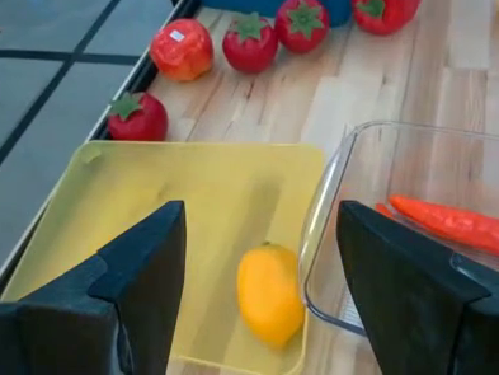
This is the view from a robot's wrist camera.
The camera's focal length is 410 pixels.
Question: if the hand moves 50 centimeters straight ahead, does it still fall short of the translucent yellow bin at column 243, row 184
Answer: no

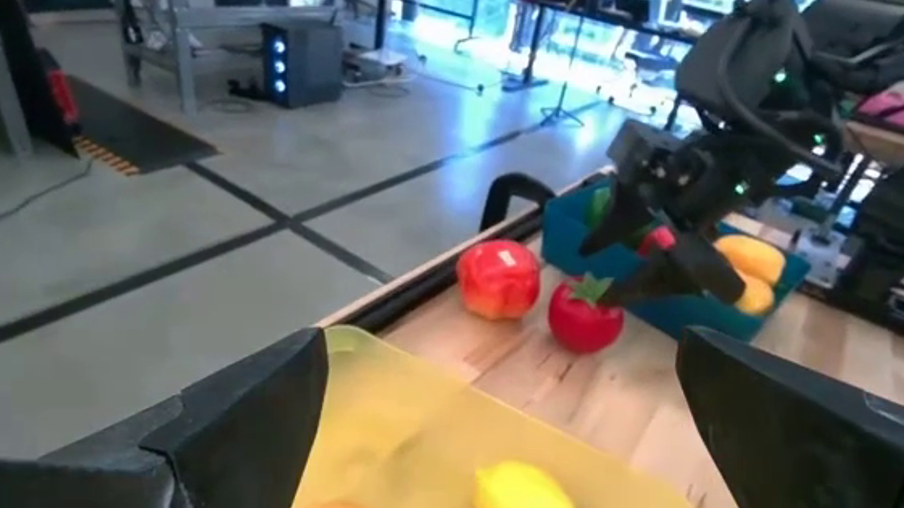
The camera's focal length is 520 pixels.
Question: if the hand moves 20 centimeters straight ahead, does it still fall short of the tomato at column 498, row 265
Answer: yes

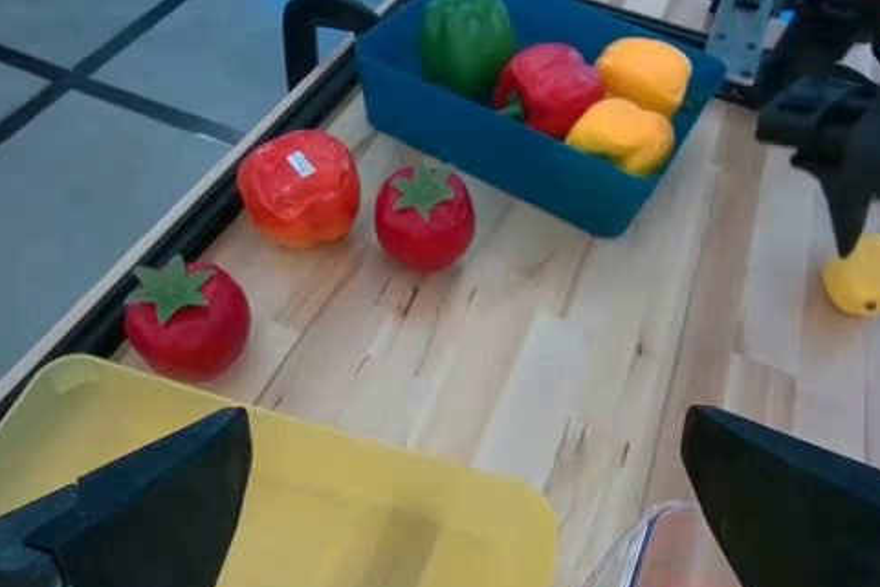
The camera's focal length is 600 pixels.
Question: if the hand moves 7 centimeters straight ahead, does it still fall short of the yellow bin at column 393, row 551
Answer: yes

